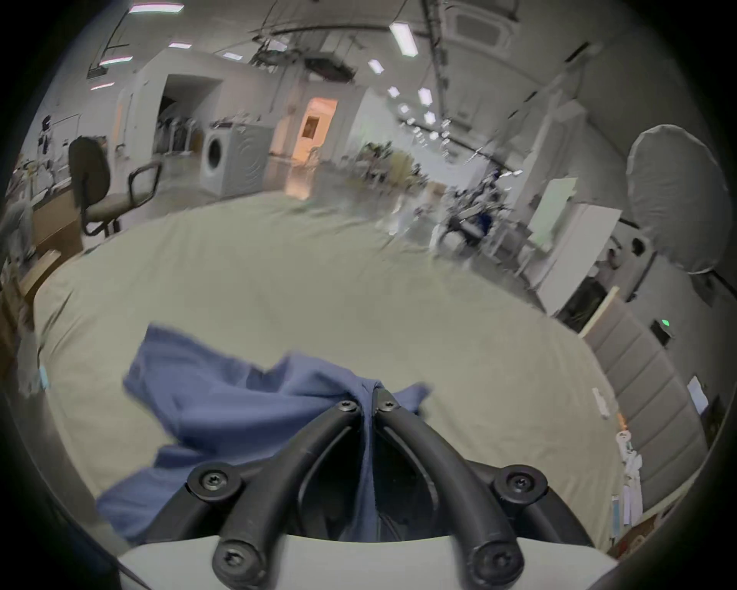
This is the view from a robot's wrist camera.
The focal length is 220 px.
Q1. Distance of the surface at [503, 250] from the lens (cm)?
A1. 492.2 cm

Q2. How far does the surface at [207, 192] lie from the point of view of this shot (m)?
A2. 1.830 m

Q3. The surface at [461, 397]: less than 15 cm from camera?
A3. no

